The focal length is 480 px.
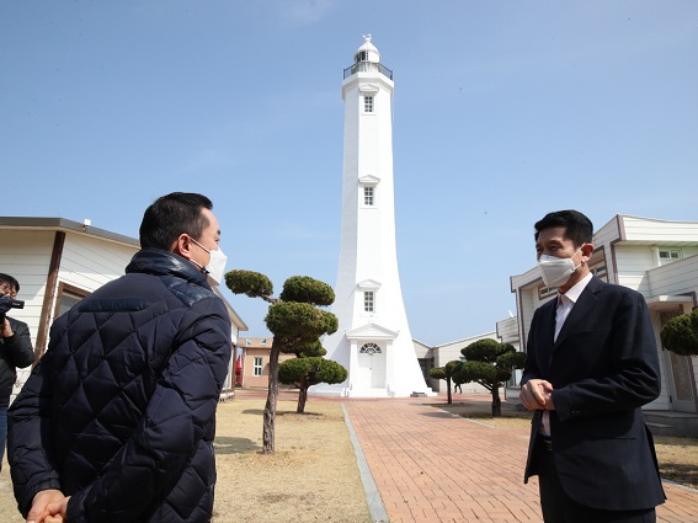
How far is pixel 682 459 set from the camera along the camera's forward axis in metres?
7.61

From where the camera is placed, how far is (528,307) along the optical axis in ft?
63.1

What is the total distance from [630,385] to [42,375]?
7.71 ft

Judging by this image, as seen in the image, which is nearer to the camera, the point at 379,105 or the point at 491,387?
the point at 491,387

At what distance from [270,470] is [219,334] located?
5.79 m

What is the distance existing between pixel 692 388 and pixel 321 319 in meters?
8.95

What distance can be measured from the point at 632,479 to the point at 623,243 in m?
12.4

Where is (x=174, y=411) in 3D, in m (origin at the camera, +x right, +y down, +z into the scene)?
(-0.54, 0.46, 1.49)

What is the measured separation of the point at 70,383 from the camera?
1.70 metres

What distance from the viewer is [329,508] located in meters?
4.92

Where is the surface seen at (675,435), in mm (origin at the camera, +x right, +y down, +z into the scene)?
(7143, 3801, 10501)

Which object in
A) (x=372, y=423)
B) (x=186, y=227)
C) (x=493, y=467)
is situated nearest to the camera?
(x=186, y=227)

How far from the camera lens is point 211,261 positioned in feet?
7.42

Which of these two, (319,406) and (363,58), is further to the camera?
(363,58)

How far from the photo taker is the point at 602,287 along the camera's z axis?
2.24 metres

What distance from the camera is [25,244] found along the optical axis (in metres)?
8.85

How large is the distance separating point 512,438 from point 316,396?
1561 centimetres

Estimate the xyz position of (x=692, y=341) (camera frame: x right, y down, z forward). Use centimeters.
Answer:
(500, 117, 698)

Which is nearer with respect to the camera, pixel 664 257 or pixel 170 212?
pixel 170 212

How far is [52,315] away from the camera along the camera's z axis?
869 cm

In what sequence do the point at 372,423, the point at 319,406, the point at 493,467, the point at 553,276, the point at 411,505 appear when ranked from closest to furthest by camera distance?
1. the point at 553,276
2. the point at 411,505
3. the point at 493,467
4. the point at 372,423
5. the point at 319,406

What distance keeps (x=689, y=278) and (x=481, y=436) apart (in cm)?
614

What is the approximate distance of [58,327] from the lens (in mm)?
1878
